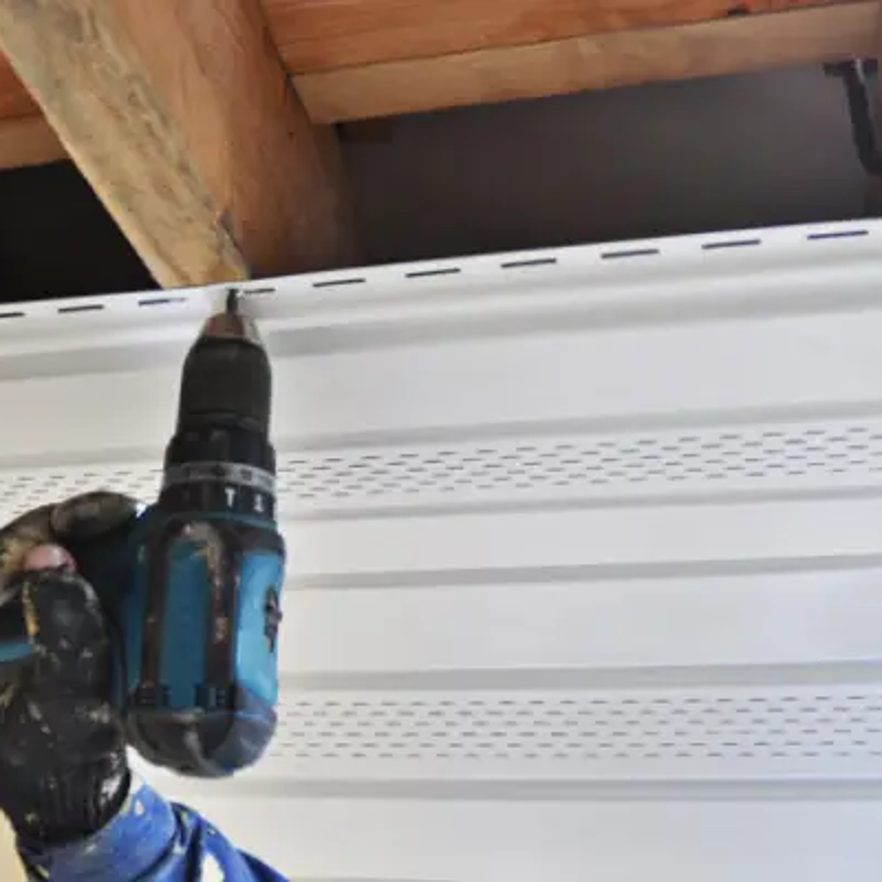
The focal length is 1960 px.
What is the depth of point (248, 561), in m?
0.829
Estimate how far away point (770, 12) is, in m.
0.967
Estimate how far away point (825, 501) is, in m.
1.087
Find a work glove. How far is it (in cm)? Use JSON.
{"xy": [62, 678], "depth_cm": 83.7}
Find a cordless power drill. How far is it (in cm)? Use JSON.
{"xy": [157, 616], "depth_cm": 82.2}
